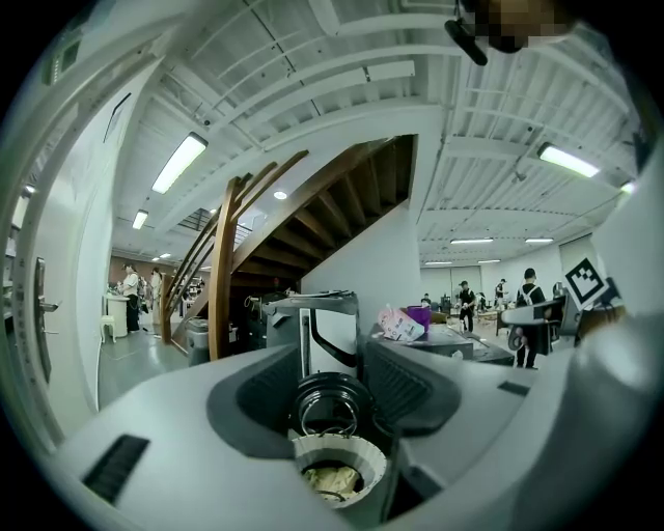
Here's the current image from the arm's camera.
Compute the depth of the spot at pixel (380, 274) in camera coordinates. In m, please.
2.14 m.
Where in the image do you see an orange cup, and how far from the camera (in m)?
I can't spot any orange cup.
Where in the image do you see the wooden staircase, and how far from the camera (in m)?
(311, 208), 1.47 m
